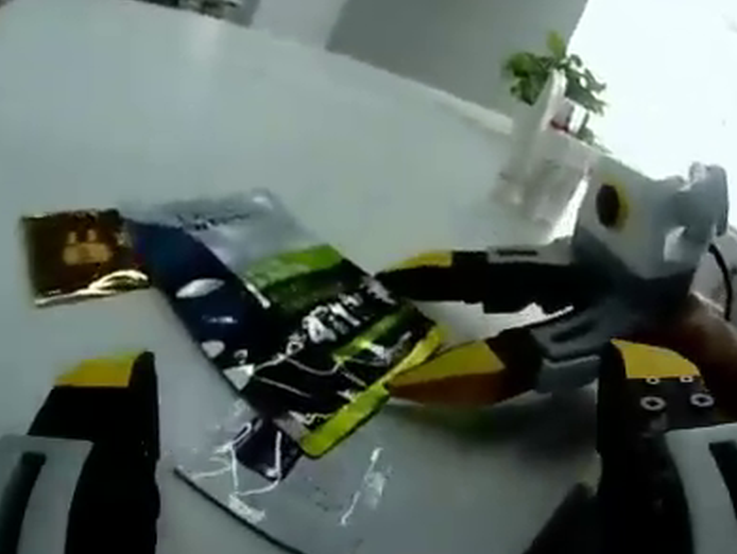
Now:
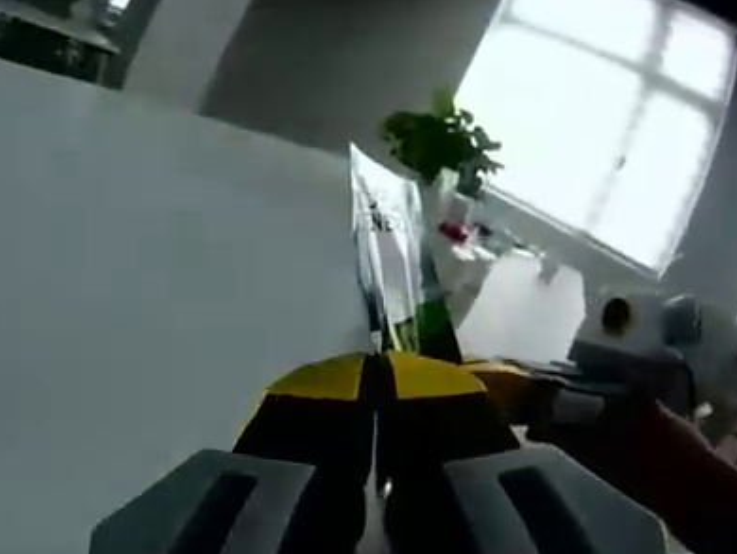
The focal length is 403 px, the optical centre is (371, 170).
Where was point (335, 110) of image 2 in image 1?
[454, 57]
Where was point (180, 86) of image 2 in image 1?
[302, 33]
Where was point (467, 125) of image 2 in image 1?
[577, 67]
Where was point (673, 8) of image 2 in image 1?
out of view
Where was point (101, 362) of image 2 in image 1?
[314, 174]
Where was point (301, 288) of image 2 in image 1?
[444, 165]
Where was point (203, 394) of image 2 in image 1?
[387, 201]
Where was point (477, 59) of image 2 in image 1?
[588, 11]
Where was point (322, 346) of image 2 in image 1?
[464, 198]
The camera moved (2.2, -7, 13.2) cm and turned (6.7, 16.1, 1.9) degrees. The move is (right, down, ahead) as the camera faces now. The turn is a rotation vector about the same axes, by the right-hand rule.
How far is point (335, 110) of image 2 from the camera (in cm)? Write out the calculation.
In image 1: (454, 57)
Lens distortion: small
With the camera's turn undone = (454, 57) rotated by (-6.7, -16.1, -1.9) degrees = (336, 107)
Shift in y = 107 - 110 = -3 px, too small to triangulate
Depth ≈ 304.0 cm
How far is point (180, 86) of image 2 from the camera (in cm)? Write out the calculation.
In image 1: (302, 33)
Lens distortion: too large to triangulate
Depth ≈ 273.8 cm
